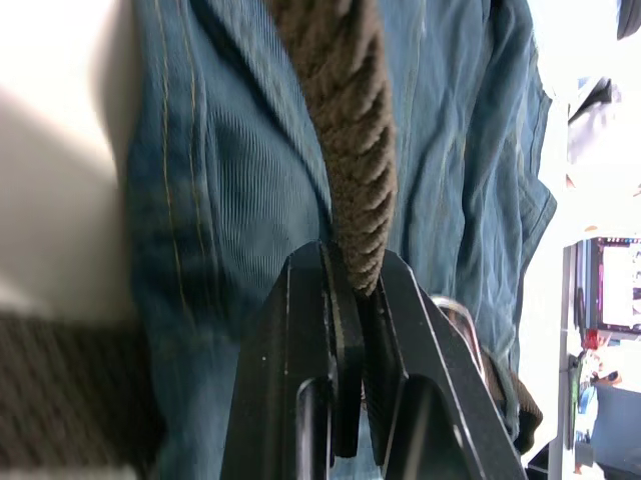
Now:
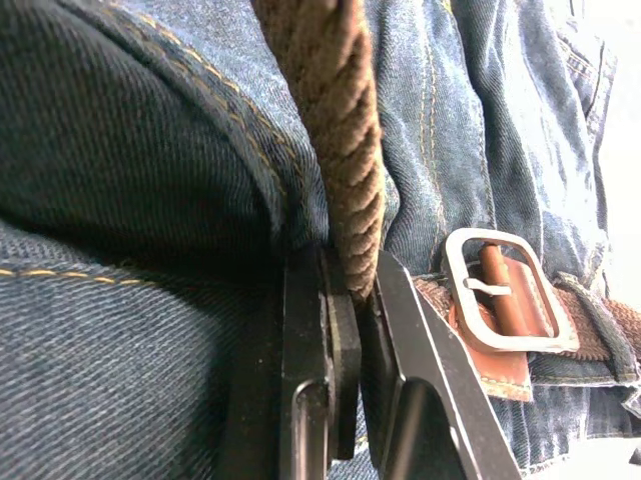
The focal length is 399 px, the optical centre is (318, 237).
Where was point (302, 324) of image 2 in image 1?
on the gripper
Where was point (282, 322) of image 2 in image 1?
on the gripper
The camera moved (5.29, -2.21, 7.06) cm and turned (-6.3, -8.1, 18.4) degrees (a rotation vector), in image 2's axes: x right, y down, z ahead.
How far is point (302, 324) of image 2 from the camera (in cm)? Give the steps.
In image 1: it moves with the camera, so can't triangulate
Estimated depth ≈ 6.2 cm
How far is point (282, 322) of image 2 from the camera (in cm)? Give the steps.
In image 1: it moves with the camera, so can't triangulate
Estimated depth ≈ 6.4 cm
